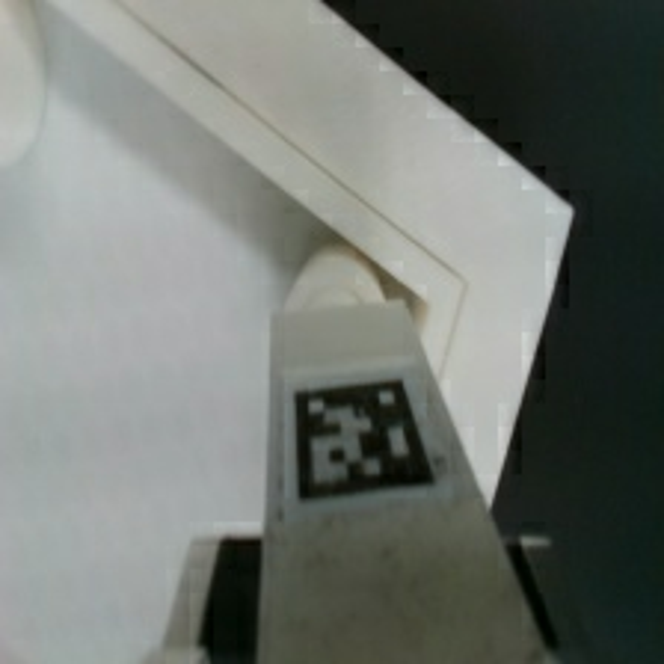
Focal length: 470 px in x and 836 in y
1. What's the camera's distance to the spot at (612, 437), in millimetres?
About 152 mm
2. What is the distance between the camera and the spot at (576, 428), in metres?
About 0.152 m
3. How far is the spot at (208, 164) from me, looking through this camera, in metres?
About 0.144 m
